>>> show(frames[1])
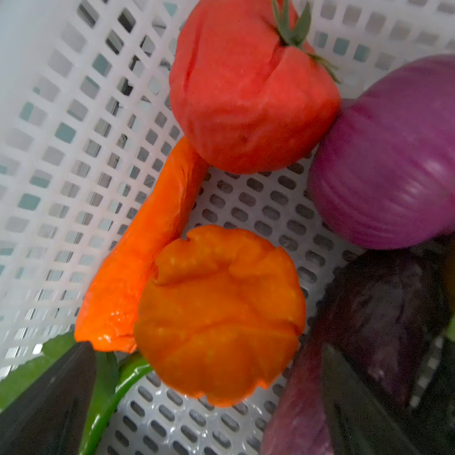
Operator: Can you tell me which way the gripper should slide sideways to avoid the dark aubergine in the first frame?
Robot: left
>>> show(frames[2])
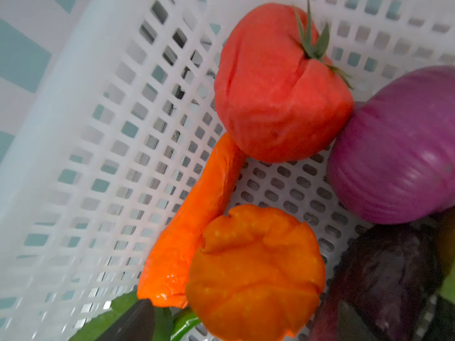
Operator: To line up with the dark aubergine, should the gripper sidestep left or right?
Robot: right
